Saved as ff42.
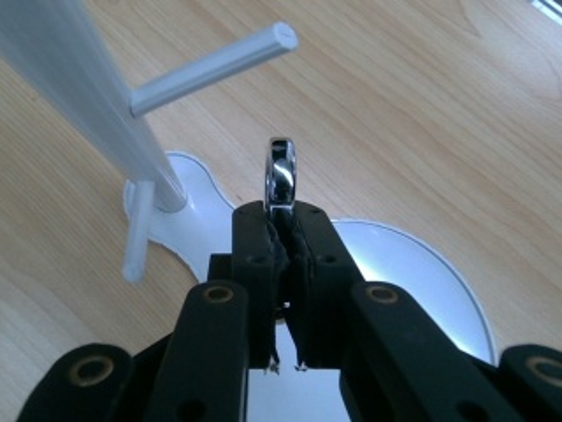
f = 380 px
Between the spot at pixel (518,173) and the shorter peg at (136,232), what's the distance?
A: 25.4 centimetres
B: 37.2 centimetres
A
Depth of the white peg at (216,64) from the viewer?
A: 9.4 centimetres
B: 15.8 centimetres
A
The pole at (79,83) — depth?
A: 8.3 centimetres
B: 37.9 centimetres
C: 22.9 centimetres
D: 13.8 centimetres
A
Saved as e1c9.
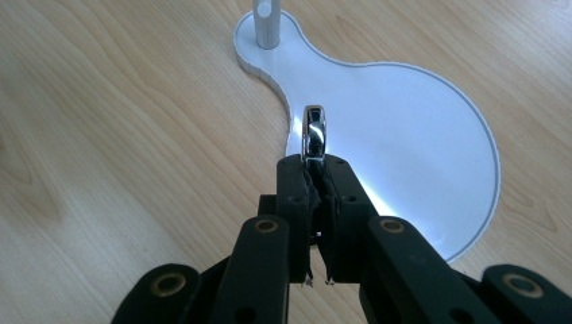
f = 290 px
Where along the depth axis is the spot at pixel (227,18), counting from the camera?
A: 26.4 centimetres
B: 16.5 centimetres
A
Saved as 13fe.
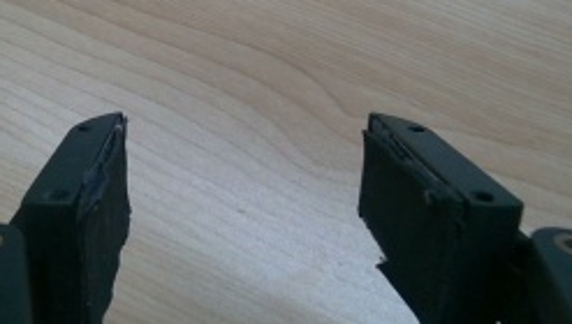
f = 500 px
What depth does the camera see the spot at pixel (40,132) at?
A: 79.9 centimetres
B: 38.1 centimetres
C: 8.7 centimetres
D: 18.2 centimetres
D
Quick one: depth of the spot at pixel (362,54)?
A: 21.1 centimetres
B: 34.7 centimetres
A
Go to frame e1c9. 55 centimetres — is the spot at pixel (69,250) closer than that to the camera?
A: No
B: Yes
B
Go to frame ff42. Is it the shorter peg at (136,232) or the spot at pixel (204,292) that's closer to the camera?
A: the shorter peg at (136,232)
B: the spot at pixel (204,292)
B
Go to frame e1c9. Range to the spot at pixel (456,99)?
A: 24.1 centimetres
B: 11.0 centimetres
A
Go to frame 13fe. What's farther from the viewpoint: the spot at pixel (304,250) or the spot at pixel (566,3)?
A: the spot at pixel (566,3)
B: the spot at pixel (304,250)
A
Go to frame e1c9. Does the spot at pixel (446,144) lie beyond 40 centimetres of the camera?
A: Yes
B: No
B
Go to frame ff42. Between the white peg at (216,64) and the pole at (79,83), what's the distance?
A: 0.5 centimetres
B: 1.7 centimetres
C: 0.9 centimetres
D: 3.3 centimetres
D
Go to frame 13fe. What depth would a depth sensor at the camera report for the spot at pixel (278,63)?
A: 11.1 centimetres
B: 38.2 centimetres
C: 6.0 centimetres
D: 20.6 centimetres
D
